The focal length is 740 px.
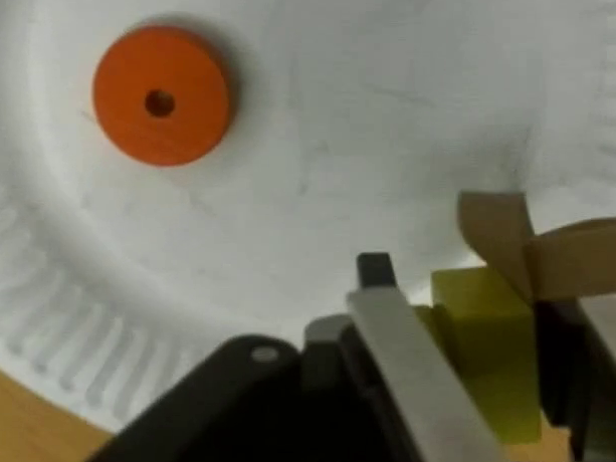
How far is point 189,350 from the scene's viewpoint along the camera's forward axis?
22.2 centimetres

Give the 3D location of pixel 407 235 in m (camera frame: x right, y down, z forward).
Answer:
(0.029, 0.001, 0.217)

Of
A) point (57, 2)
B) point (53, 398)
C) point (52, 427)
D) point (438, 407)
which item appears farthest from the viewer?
point (52, 427)

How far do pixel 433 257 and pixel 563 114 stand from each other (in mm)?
55

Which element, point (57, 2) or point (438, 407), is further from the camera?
point (57, 2)

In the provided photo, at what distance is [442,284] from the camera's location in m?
0.144

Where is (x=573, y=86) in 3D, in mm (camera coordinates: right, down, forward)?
(72, -39, 198)

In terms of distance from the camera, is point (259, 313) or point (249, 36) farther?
point (259, 313)

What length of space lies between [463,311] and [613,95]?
0.320ft

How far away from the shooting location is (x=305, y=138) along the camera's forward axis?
0.207 meters

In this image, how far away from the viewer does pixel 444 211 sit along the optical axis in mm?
214

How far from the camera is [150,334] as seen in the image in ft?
0.726

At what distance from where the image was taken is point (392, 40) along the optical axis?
197mm

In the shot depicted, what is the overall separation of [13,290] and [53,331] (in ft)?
0.055

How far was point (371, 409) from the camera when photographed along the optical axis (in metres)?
0.106

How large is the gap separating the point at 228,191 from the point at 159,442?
123mm

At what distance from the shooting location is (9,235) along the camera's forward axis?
213 mm

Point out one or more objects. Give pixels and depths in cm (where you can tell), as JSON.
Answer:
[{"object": "tan curled strip", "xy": [599, 258], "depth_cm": 12.1}, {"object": "orange-red ring", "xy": [162, 97]}, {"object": "yellow-green block", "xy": [503, 336], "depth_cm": 13.1}, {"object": "plate", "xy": [378, 36], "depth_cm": 19.7}]
